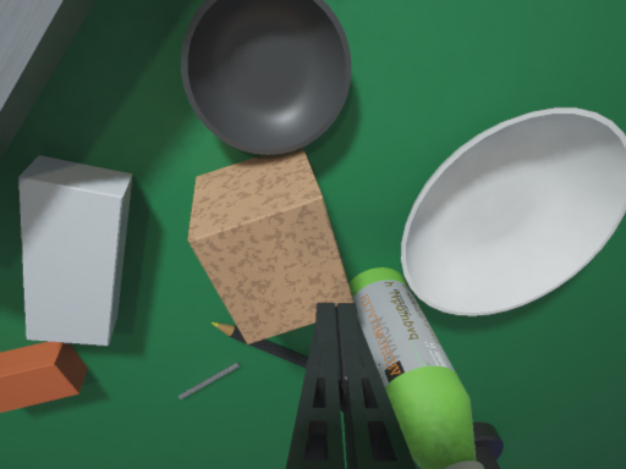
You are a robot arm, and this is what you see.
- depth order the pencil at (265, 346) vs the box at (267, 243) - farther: The pencil.
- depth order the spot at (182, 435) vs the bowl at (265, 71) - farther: The spot at (182, 435).
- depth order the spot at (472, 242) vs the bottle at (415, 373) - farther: The spot at (472, 242).
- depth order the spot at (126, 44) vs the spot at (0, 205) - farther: The spot at (0, 205).
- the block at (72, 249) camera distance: 226 mm.
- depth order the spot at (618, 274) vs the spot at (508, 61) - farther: The spot at (618, 274).
